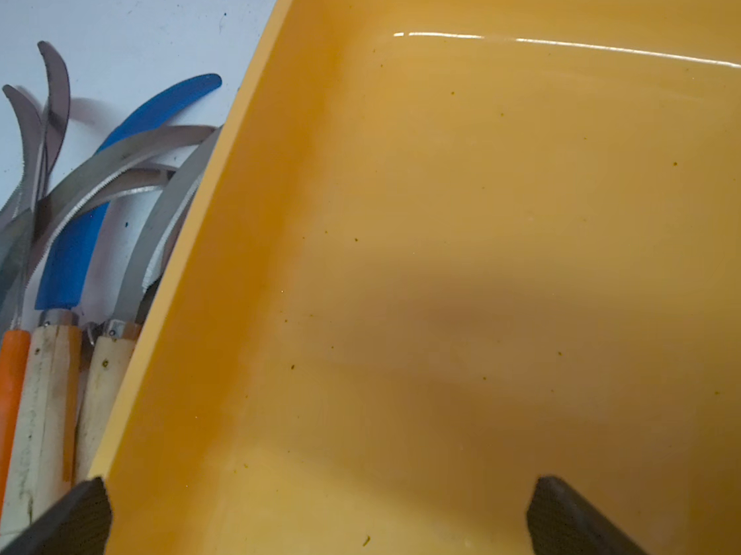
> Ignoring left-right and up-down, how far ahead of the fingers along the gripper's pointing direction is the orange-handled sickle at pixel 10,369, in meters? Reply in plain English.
Depth-wise, along the approach, the orange-handled sickle at pixel 10,369 lies in front of the fingers by 0.09 m.
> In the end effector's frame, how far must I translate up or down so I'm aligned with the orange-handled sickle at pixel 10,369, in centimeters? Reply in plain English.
The up/down move of the end effector in its own frame that lines it up with the orange-handled sickle at pixel 10,369 is 5 cm down.
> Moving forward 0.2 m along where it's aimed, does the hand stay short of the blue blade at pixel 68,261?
No
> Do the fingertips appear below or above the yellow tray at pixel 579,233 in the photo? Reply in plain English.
In the photo, the fingertips are below the yellow tray at pixel 579,233.
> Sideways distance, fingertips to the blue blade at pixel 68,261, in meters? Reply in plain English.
The lateral shift required before the jaws line up with the blue blade at pixel 68,261 is 0.14 m to the left.
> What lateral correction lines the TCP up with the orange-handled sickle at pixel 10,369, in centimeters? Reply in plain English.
The lateral offset of the orange-handled sickle at pixel 10,369 from the gripper fingertips is 14 cm to the left.
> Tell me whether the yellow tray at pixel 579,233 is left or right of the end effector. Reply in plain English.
Relative to the end effector, the yellow tray at pixel 579,233 falls on the right.
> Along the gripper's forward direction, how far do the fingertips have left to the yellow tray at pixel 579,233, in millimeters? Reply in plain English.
The remaining forward travel before the fingers are even with the yellow tray at pixel 579,233 is 121 mm.
